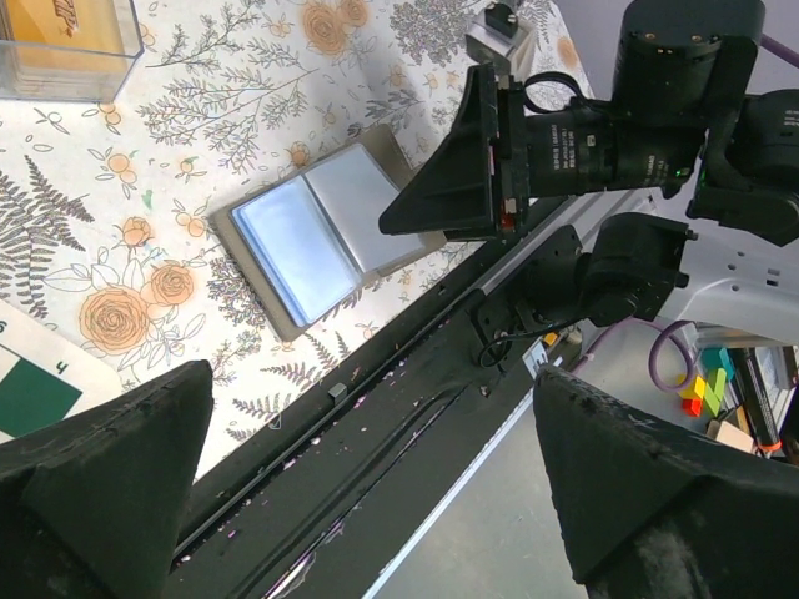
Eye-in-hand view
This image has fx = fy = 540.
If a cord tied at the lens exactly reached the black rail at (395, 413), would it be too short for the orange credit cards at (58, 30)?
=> No
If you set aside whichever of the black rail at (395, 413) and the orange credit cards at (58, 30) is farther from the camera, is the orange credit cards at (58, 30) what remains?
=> Yes
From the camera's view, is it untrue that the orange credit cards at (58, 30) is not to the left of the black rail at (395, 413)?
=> Yes
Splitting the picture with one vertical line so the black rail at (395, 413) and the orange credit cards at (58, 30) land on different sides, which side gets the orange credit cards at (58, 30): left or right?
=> Left
